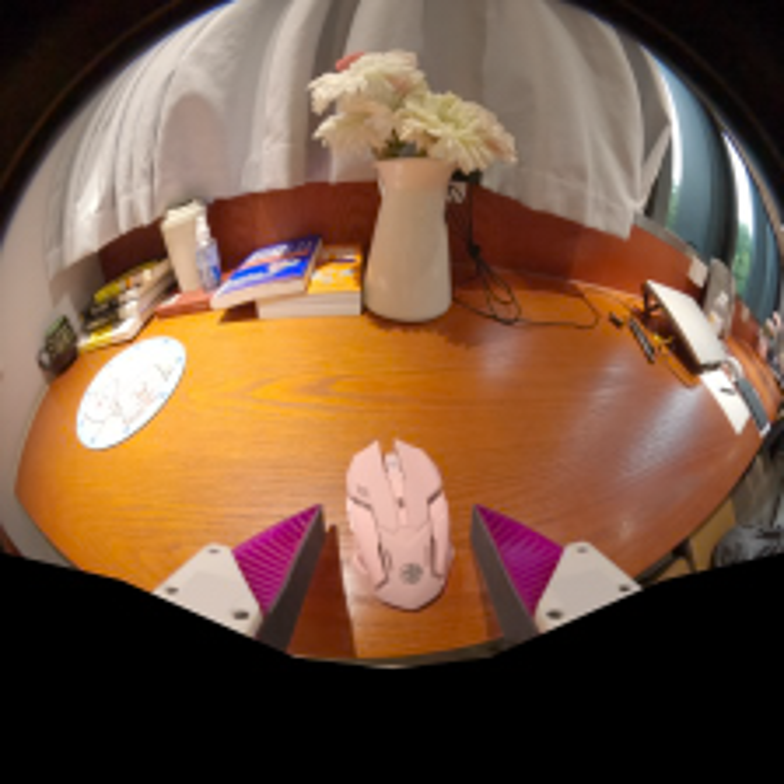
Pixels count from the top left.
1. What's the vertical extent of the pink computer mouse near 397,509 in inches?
1.6 inches
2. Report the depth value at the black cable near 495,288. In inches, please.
20.1 inches
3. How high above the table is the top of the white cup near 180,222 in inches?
7.1 inches
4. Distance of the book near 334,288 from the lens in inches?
15.5 inches
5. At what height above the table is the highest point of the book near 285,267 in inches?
2.4 inches
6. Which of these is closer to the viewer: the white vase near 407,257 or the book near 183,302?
the white vase
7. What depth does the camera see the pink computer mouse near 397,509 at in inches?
7.0 inches
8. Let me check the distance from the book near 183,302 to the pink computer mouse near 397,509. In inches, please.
18.9 inches
